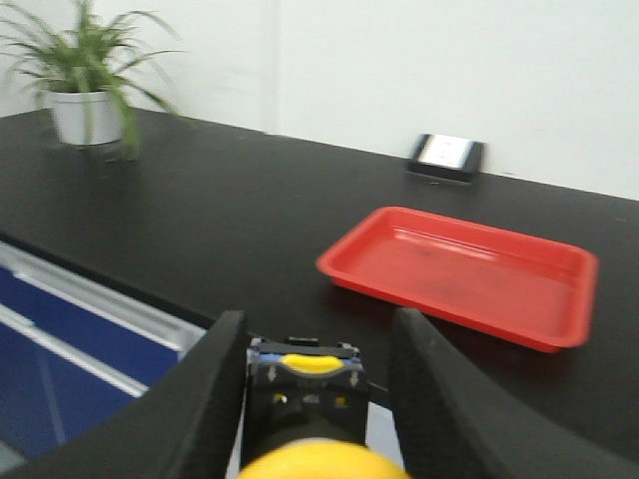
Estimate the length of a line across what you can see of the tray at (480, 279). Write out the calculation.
Physical size ~ 33.9 cm
Endpoints: (336, 243), (591, 307)
Size in the image = sqrt((591 - 336)**2 + (307 - 243)**2) = 263 px
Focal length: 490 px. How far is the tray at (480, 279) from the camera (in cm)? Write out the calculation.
Distance = focal length * physical size / size in the image = 490 * 33.9 / 263 = 63.2 cm
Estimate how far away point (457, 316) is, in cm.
59.2
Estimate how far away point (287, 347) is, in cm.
13.4
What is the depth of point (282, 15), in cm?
125.8
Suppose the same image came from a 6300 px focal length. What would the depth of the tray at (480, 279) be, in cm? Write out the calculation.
Distance = focal length * physical size / size in the image = 6300 * 33.9 / 263 = 812.1 cm
